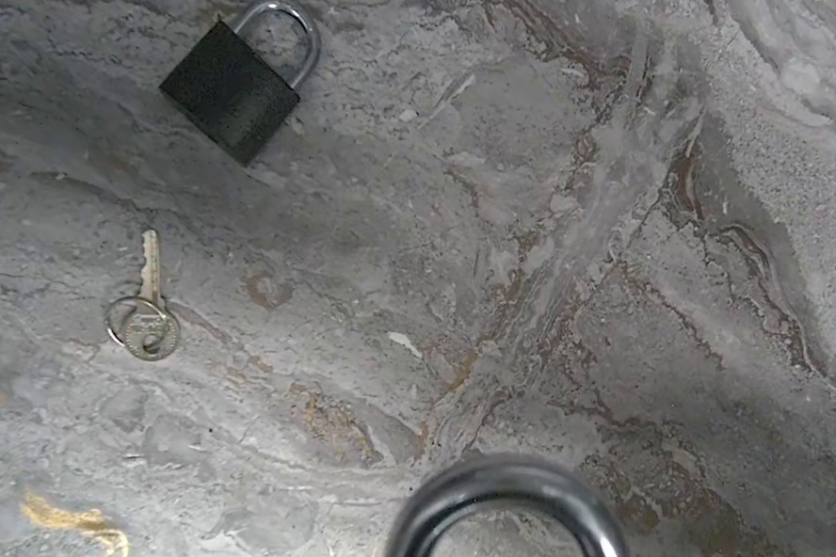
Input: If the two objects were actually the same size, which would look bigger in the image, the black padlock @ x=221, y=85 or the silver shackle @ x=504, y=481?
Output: The silver shackle.
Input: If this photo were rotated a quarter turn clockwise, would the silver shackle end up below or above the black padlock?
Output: Below.
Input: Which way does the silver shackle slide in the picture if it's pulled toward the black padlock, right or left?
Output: Left.
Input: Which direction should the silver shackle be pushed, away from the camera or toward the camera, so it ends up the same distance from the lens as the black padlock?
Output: Away from the camera.
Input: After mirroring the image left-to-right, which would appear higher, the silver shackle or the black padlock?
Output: The black padlock.
